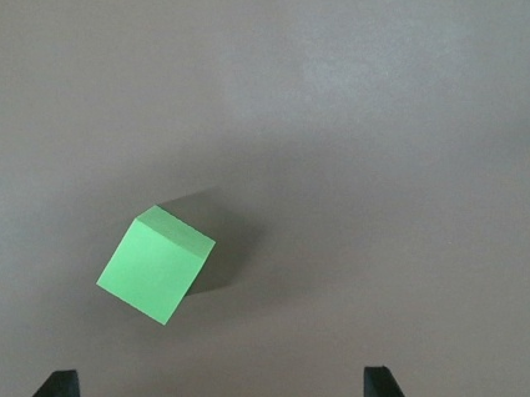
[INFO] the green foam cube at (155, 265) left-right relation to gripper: Left.
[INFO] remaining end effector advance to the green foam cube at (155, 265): 0.200m.
